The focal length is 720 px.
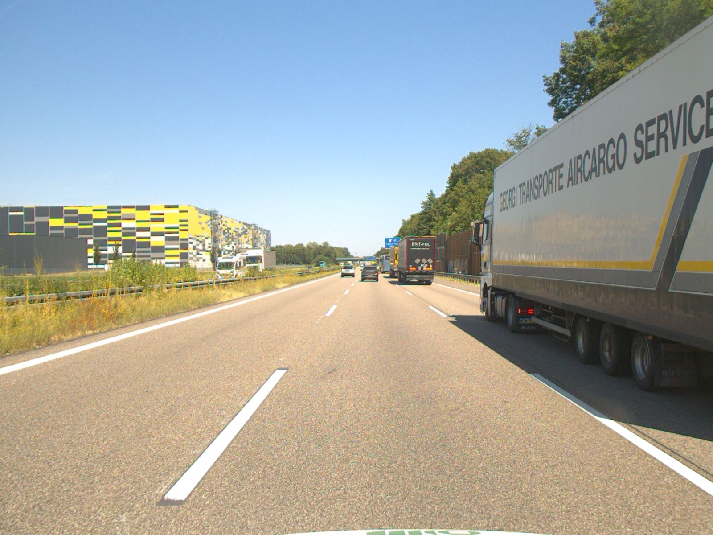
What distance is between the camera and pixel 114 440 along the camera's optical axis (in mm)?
6254

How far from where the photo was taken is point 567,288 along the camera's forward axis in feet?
40.7

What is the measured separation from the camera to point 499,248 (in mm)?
19234

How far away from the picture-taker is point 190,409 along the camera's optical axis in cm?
764

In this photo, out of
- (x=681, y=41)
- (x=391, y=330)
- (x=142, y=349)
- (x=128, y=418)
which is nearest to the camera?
(x=128, y=418)

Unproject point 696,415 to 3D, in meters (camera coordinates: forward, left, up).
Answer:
(7.38, -3.55, -1.47)

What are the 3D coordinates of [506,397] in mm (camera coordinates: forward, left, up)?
(8277, -1743, -1429)

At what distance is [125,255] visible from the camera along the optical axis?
25.1m

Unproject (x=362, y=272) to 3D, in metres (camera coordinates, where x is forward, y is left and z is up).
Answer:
(71.40, -0.63, -0.49)

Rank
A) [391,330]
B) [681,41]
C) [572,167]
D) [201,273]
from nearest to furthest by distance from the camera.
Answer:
[681,41] < [572,167] < [391,330] < [201,273]

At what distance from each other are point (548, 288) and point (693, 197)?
597 cm

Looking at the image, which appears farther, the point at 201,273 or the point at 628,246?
the point at 201,273

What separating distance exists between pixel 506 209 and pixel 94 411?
12.3 m

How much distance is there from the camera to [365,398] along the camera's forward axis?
27.5ft

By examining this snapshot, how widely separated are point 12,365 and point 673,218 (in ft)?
31.1

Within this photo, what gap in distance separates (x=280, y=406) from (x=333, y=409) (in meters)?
0.67

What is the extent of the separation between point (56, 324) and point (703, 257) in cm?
1233

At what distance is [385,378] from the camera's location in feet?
31.7

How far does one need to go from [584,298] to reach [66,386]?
764cm

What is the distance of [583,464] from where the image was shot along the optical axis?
5.62 m

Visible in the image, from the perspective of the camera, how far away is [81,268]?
20.5 meters

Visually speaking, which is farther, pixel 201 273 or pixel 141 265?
pixel 201 273
